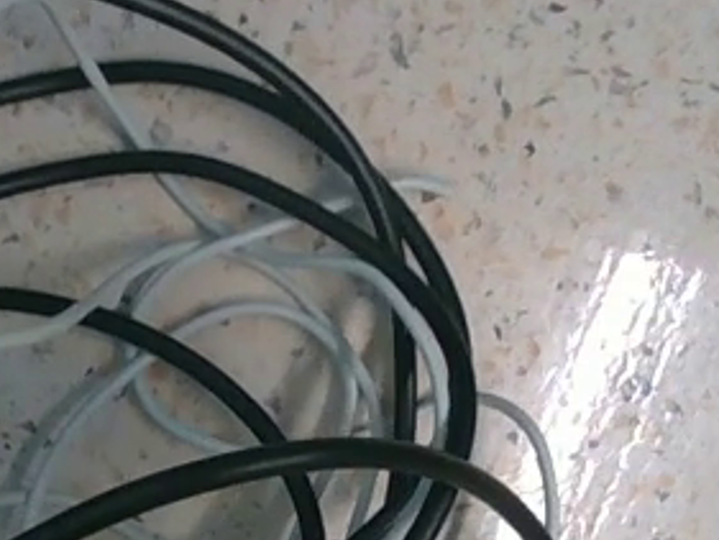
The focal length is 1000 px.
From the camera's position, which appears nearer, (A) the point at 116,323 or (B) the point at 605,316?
(A) the point at 116,323

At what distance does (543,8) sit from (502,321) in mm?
47

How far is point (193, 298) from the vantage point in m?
0.140

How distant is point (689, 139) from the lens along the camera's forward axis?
158mm

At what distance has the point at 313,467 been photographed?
0.118 m

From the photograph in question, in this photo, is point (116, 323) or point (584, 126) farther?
point (584, 126)

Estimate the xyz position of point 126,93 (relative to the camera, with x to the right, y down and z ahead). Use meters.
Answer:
(-0.033, -0.025, 0.140)

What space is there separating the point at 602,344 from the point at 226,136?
0.064m

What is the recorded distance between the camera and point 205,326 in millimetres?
140

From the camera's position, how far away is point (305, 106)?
14.1 cm

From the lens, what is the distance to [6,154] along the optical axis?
5.33 inches

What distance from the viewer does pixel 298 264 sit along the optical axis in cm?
14.2

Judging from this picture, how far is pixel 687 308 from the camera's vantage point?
15.6cm

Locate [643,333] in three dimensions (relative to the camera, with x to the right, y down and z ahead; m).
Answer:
(0.043, 0.010, 0.155)

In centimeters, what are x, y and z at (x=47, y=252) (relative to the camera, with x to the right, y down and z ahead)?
(-4.3, -0.2, 13.6)

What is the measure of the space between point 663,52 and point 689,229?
27 millimetres

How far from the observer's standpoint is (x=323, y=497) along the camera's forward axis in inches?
5.59

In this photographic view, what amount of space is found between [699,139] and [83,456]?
0.104 metres

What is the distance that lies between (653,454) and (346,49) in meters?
0.076

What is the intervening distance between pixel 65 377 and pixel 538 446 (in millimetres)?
70
